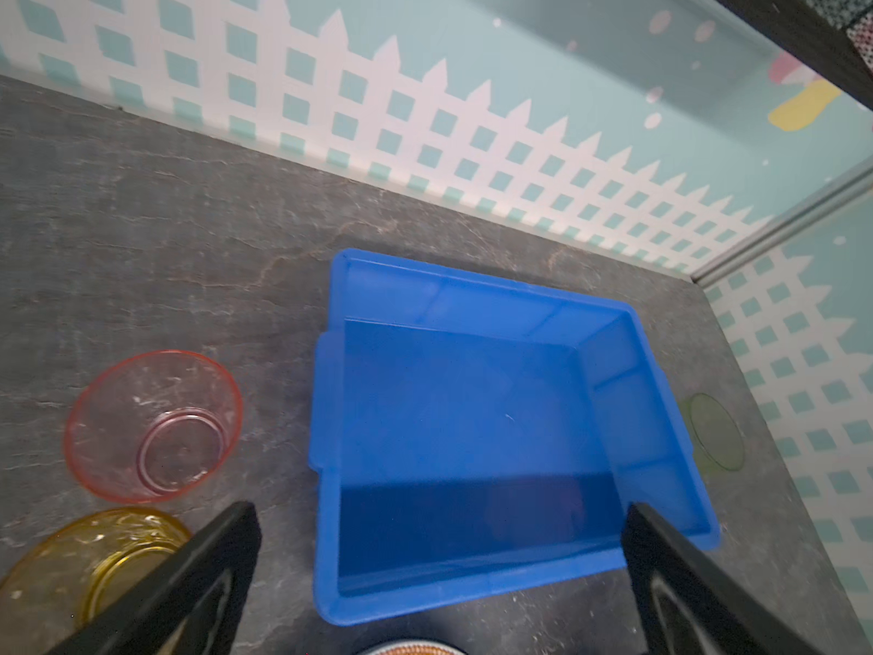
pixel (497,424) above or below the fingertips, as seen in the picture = above
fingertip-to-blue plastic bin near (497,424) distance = 32 centimetres
